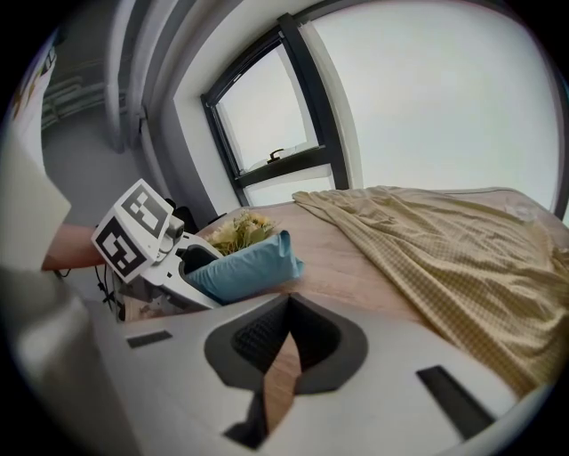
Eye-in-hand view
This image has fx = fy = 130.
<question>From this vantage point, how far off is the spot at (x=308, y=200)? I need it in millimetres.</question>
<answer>~481 millimetres</answer>
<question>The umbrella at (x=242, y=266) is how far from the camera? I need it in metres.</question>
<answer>~0.16 metres</answer>
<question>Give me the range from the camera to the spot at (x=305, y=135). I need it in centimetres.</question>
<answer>~74 centimetres</answer>
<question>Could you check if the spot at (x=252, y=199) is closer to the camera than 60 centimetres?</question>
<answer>no</answer>
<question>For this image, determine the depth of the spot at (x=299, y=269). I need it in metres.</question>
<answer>~0.18 metres</answer>
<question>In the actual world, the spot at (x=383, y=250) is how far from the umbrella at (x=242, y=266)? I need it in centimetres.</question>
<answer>~20 centimetres</answer>
